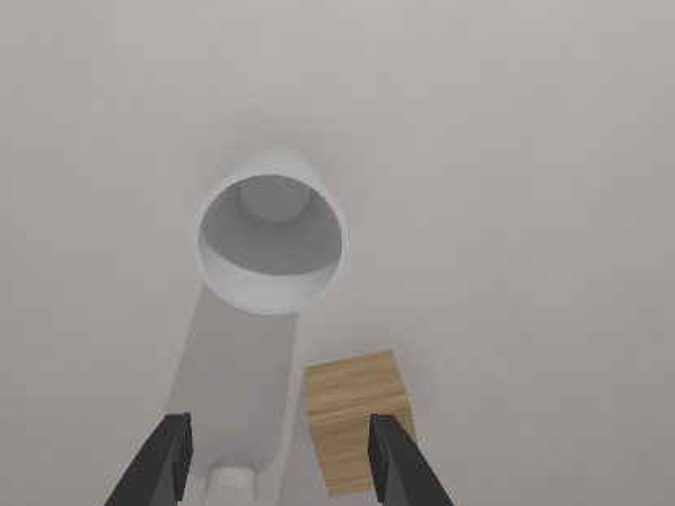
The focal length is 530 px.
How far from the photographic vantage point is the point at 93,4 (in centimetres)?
26.0

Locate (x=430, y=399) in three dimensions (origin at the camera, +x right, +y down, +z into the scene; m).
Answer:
(0.063, 0.102, 0.369)

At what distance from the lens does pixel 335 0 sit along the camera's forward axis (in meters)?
0.27

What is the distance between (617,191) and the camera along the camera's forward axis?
0.32m

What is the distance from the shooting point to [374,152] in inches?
11.84

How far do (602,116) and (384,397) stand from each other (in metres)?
0.19

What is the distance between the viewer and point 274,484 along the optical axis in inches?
15.33

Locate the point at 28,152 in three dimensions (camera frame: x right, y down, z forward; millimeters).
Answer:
(-171, -55, 283)

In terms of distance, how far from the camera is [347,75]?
0.28 meters

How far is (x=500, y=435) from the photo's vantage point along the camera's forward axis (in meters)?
0.39

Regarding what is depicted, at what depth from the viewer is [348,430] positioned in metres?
0.30

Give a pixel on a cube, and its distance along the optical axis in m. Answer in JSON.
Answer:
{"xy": [347, 415], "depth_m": 0.299}
